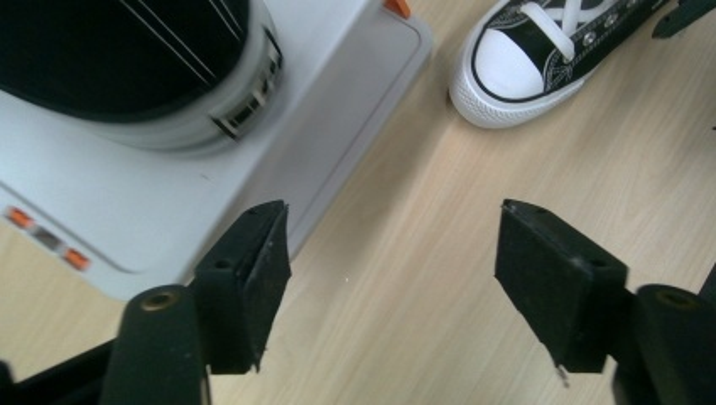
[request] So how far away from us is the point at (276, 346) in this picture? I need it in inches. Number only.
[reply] 11.6
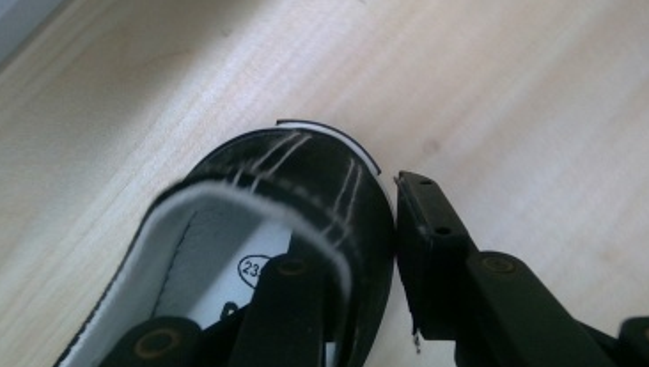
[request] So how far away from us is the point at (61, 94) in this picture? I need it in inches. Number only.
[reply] 5.4
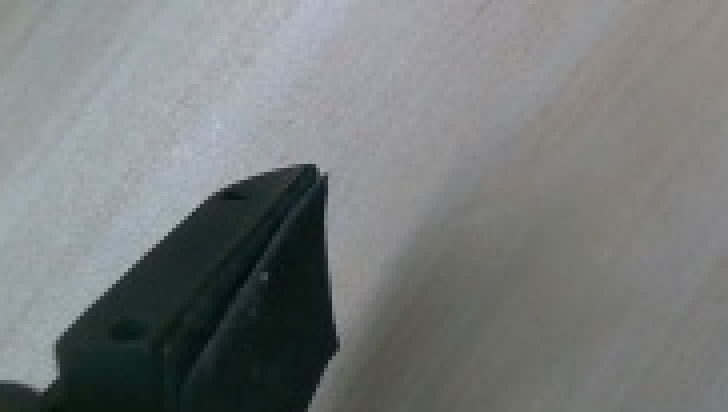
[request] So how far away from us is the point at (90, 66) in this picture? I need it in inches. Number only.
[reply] 5.9
